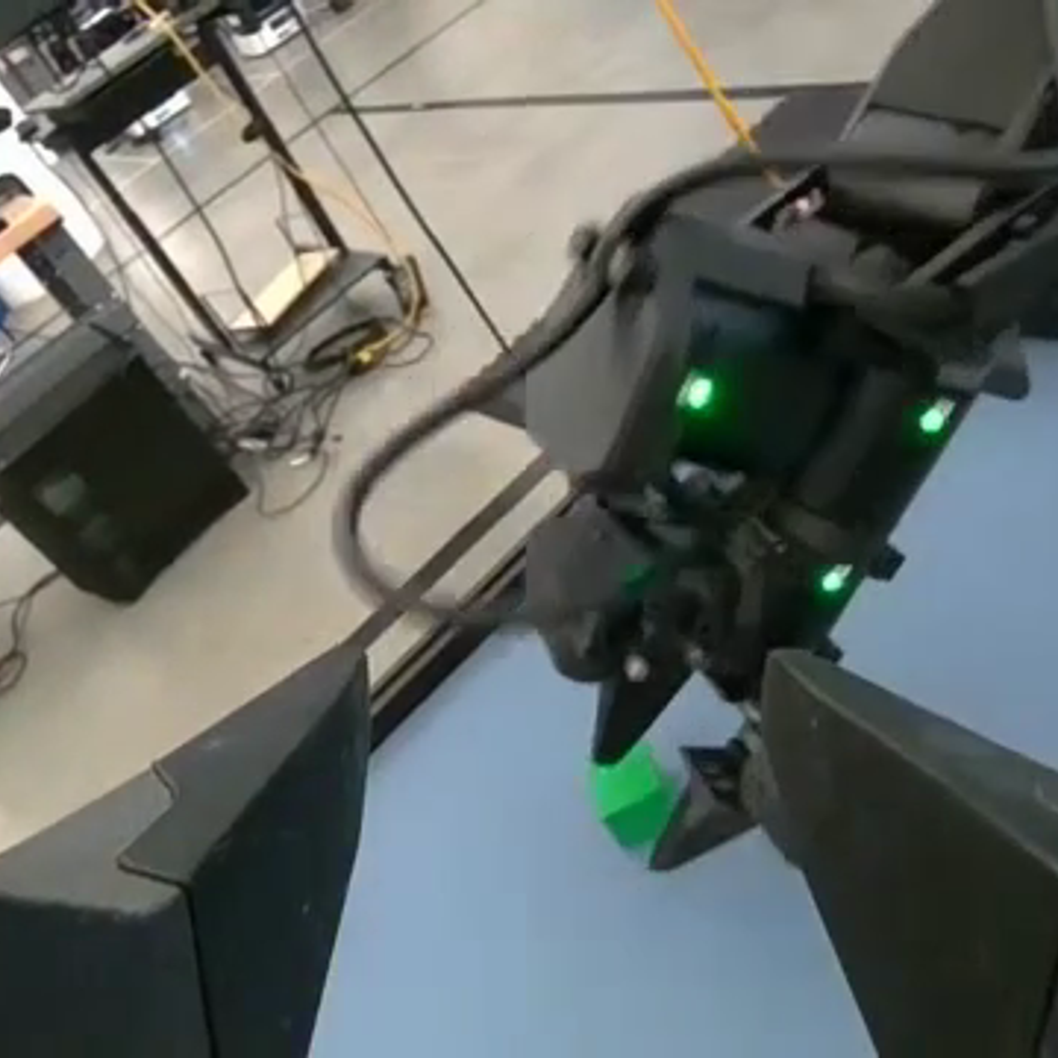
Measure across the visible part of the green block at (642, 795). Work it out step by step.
Actual span ≈ 3.5 cm
Opposite edges: (600, 818), (670, 781)
Span in the image = √((670 − 600)² + (818 − 781)²) = 79 px
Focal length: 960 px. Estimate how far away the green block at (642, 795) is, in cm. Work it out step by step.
Depth = focal length × actual span ÷ span in the image = 960 × 3.5 ÷ 79 = 42.5 cm
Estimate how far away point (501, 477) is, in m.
2.150
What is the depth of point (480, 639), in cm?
55.8
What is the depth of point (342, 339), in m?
2.943
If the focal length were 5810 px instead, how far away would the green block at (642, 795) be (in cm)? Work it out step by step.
Depth = focal length × actual span ÷ span in the image = 5810 × 3.5 ÷ 79 = 257.4 cm
